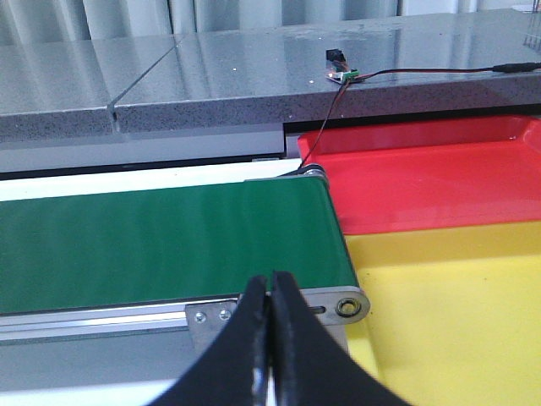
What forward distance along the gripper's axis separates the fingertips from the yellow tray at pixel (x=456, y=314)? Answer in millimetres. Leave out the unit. 170
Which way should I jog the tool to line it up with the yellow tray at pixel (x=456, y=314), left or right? right
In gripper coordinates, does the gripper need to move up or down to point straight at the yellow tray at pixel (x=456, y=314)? down
